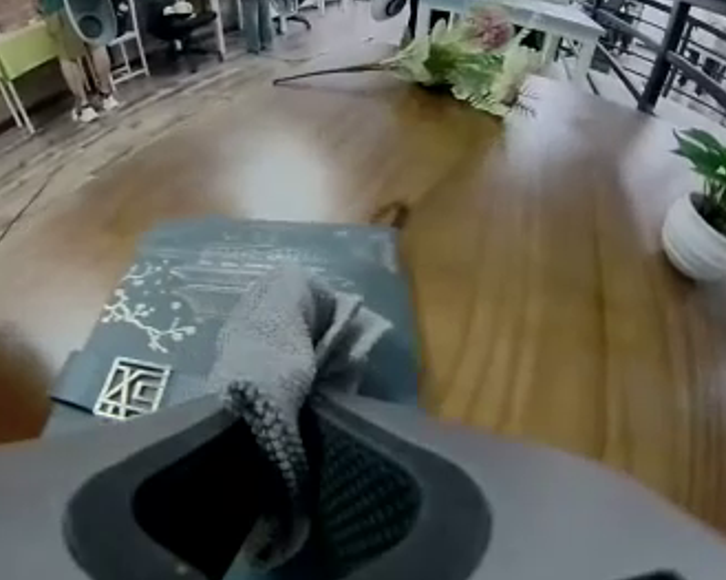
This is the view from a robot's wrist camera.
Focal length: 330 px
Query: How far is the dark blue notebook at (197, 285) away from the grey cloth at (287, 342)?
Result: 2.5 inches.
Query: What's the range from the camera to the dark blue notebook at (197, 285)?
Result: 5.5 inches.
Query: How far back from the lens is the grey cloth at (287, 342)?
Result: 4.2 inches.
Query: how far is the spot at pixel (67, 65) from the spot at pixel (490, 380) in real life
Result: 116.0 inches.
